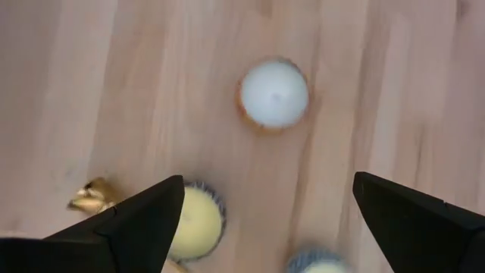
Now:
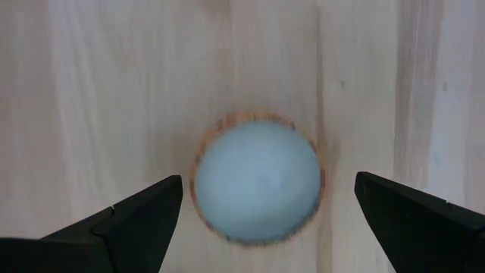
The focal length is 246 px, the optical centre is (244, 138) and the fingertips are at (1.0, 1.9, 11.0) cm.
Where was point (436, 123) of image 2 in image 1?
[380, 112]
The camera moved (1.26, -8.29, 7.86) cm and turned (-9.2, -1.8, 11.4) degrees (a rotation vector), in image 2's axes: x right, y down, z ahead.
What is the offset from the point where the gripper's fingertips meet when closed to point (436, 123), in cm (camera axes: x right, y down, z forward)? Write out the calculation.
In image 1: (380, 112)
Lens distortion: small
Without the rotation = (380, 112) rotated by (9.2, 1.8, -11.4) degrees = (384, 41)
Disparity in y = 41 - 123 = -82 px
Pixels from centre = 41 - 138 = -97 px
Depth = (focal length · move down - pixels from centre · move ahead) / disparity = (246 · (-8.29) - (-97) · 7.86) / (-82) = (-2039.34 - (-762.42)) / (-82) = -1276.92 / (-82) = 15.6 cm
Right of the camera ≈ 12.4 cm
Down from the camera ≈ -1.0 cm
From the fingertips = (right, down, depth) - fingertips = (12.4, -1.0, 15.6) - (1.0, 1.9, 11.0) = (11.4, -2.9, 4.6) cm
Between the fingers? no
